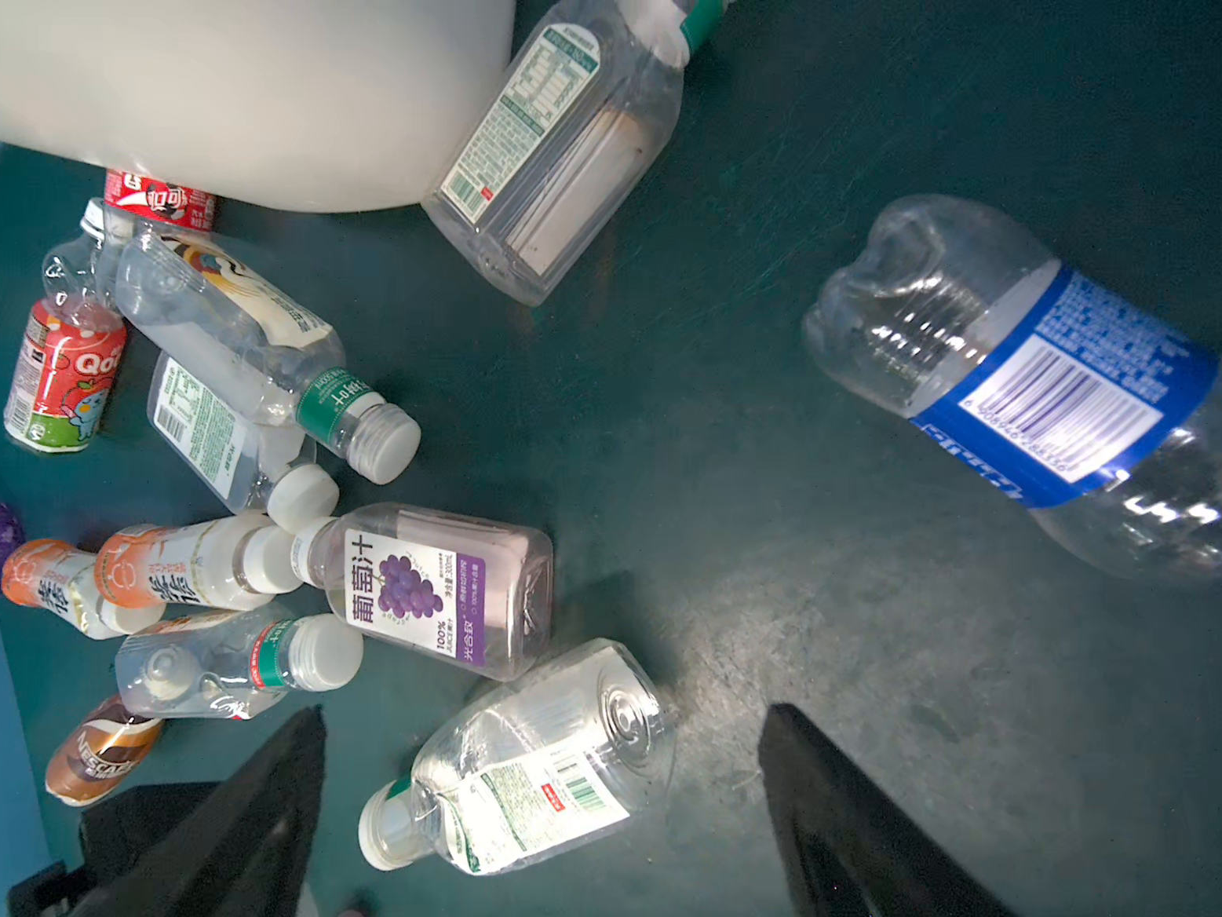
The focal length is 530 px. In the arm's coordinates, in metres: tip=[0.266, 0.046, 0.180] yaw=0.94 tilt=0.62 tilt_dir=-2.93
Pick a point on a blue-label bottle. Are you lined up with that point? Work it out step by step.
Blue-label bottle: pixel (1048, 391)
Going straight down, the gripper lands at: (701, 527)
Offset right in the image ~ 0.099 m
Offset up in the image ~ 0.058 m
Image right, in the arm's axes = (cos(yaw), sin(yaw)) = (cos(0.94), sin(0.94)) = (0.590, 0.808)
Image up, in the arm's axes = (-sin(yaw), cos(yaw)) = (-0.808, 0.590)
Move = offset right * image right + offset up * image up = 0.099 * (0.590, 0.808) + 0.058 * (-0.808, 0.590) = (0.012, 0.114) m
Goal = tip + move = (0.266, 0.046) + (0.012, 0.114) = (0.278, 0.160) m
Length of the move = sqrt(0.012**2 + 0.114**2) = 0.115 m
Lined up (within 0.02 m)? 0.115 >= 0.02, so no
